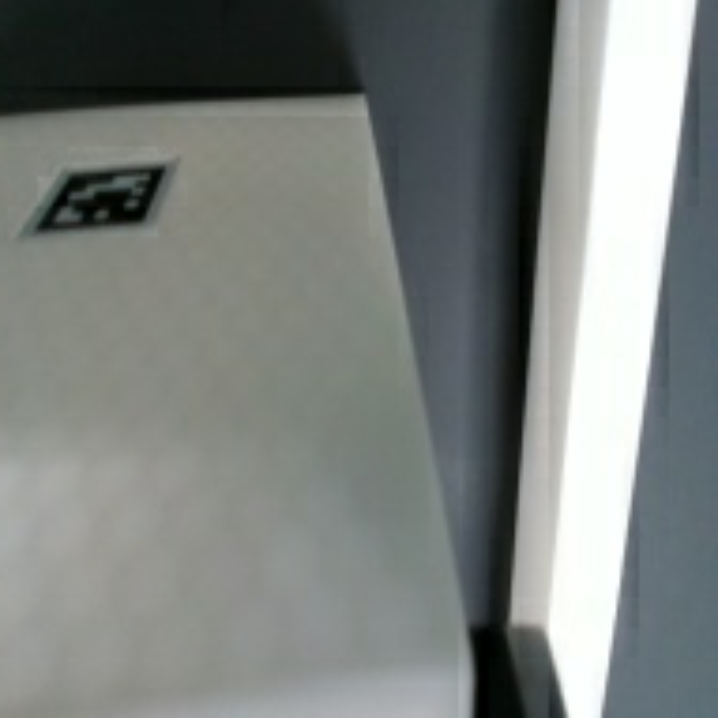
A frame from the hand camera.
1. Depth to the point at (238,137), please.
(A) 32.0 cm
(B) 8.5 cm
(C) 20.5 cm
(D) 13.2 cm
D
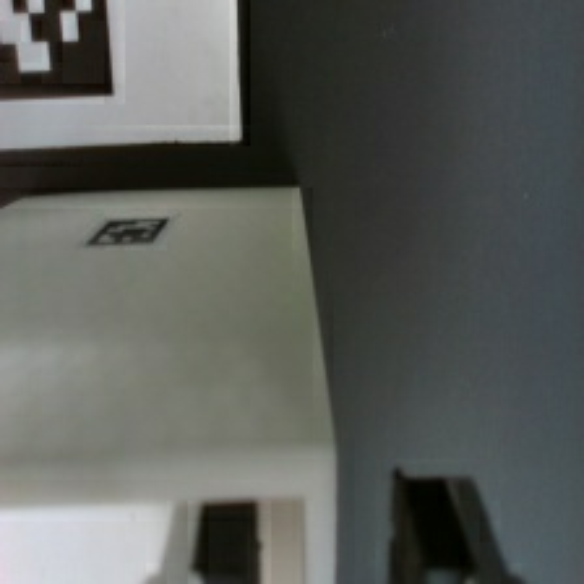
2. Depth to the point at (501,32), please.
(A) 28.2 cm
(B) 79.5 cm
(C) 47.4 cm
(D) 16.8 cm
D
